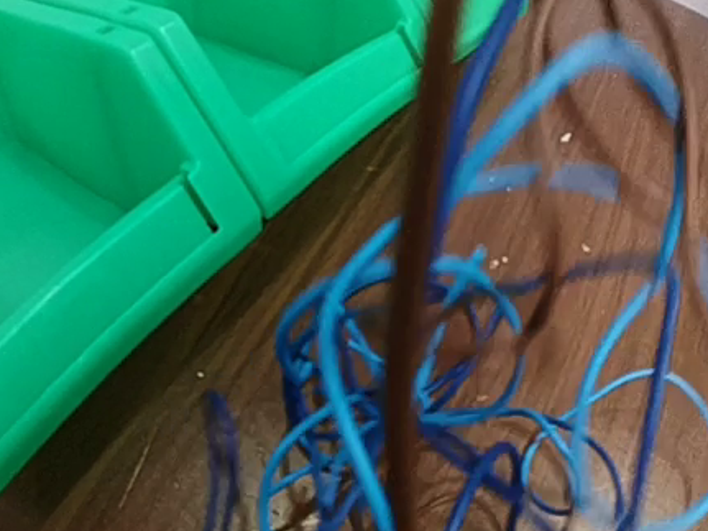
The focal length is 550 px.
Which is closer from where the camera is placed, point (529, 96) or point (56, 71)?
point (56, 71)

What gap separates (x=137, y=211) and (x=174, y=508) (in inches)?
3.23

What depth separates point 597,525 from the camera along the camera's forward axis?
141 millimetres

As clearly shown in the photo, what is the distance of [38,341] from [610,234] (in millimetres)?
215

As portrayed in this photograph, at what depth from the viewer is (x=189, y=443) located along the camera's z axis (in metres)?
0.147

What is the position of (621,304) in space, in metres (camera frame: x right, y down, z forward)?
(0.103, 0.013, 0.195)

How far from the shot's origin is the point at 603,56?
0.336 metres

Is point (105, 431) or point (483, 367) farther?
point (483, 367)

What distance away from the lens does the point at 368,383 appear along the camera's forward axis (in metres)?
0.160

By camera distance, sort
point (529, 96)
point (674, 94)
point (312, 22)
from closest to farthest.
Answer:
point (312, 22), point (529, 96), point (674, 94)

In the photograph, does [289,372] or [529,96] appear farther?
[529,96]

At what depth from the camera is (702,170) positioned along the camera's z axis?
0.265 m

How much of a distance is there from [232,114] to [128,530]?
0.121m

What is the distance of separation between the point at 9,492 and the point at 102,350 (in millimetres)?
57

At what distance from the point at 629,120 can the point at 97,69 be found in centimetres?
27.2

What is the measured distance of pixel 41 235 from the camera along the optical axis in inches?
7.44

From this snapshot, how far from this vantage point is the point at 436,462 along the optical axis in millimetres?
150

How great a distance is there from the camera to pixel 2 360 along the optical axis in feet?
0.367

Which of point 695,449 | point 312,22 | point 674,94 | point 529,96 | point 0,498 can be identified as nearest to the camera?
point 0,498

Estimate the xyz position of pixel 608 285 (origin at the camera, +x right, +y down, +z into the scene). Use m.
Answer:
(0.100, 0.006, 0.201)

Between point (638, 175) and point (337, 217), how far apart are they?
156mm

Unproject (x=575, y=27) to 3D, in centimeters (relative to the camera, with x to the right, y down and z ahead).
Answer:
(16.4, -17.8, 36.5)

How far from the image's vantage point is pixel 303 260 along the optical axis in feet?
0.639
